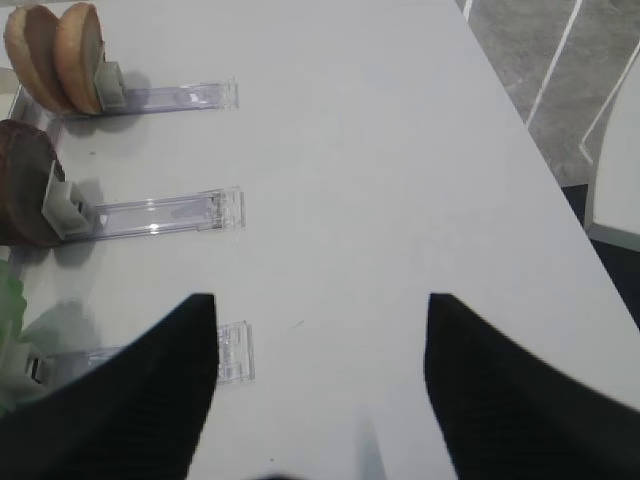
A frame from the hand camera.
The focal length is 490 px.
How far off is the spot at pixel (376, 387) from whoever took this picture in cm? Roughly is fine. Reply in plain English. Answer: Looking through the camera, the spot at pixel (376, 387) is about 30 cm away.
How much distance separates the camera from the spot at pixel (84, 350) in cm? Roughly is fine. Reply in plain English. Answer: The photo places the spot at pixel (84, 350) at a depth of 30 cm.
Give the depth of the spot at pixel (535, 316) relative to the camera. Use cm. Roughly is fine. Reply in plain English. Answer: Along the camera's viewing axis, the spot at pixel (535, 316) is 34 cm out.
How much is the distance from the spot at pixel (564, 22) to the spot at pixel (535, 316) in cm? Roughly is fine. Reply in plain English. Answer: The spot at pixel (535, 316) lies at a distance from the spot at pixel (564, 22) of about 195 cm.
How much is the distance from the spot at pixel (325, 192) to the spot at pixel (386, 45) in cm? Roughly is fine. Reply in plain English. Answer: The real-world distance between the spot at pixel (325, 192) and the spot at pixel (386, 45) is approximately 22 cm.
